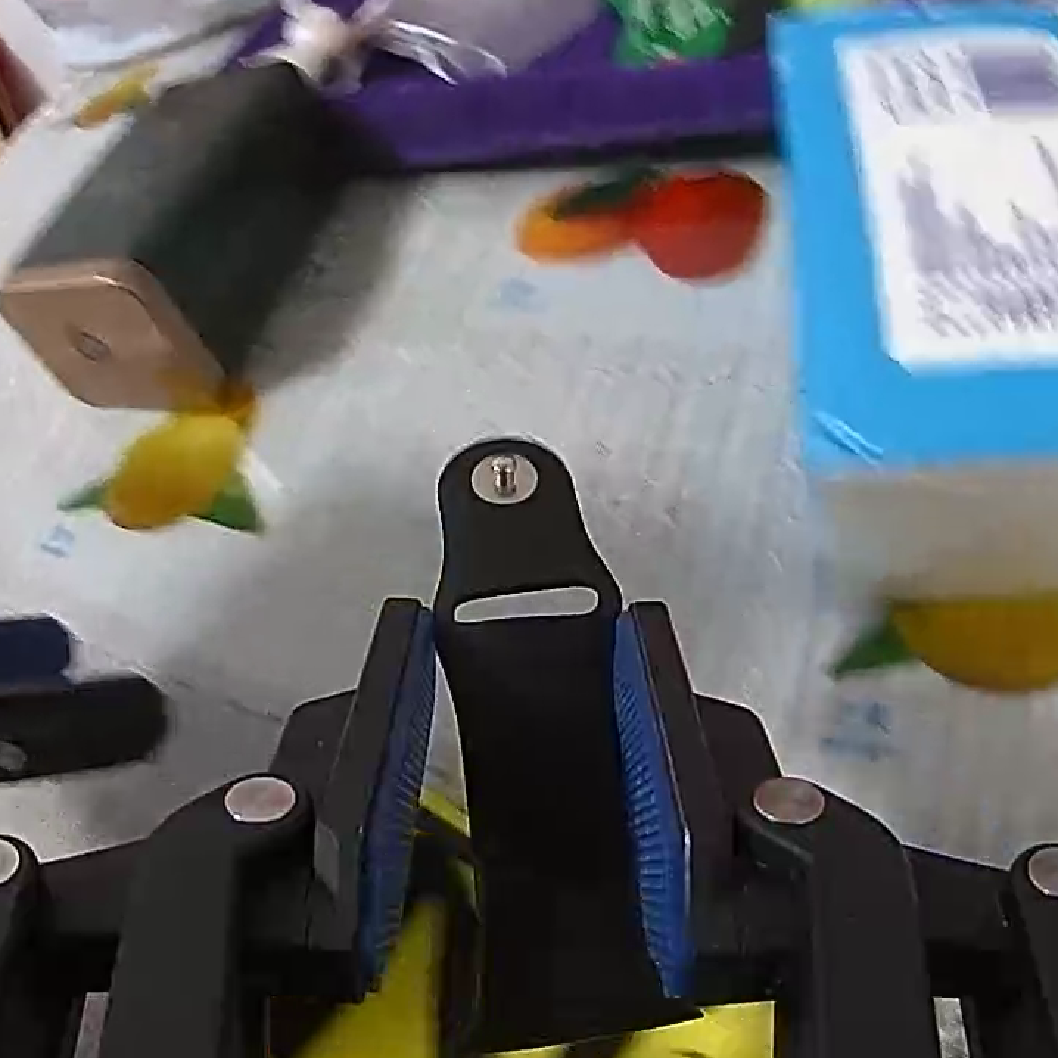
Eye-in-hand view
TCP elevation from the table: 7 centimeters
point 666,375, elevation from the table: 0 centimeters
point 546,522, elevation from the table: 8 centimeters
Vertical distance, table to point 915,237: 6 centimeters
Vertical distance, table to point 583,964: 6 centimeters
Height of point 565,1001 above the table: 6 centimeters
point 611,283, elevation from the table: 0 centimeters
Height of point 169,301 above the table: 4 centimeters
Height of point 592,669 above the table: 8 centimeters
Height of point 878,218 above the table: 6 centimeters
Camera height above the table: 18 centimeters
